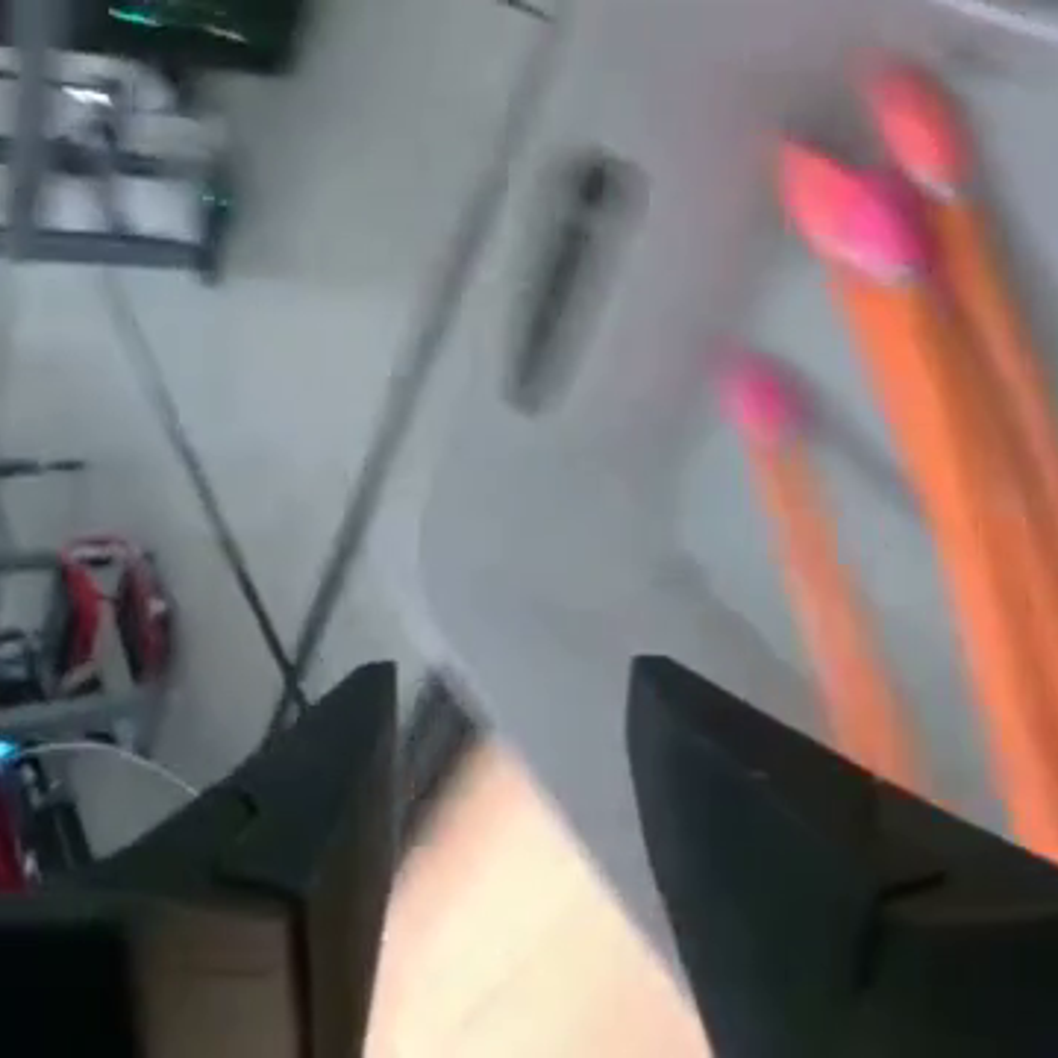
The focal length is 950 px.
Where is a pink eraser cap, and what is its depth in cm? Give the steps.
Location: (762, 407)
Edge pixels: (729, 367), (795, 434)
Apparent size = sqrt((795 - 729)^2 + (434 - 367)^2) = 94 px
Real size: about 2.2 cm
Distance from the camera = focal length * real size / apparent size = 950 * 2.2 / 94 = 22.2 cm
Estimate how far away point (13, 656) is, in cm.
375.8
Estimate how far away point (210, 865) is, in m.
0.060
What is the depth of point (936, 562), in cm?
18.4
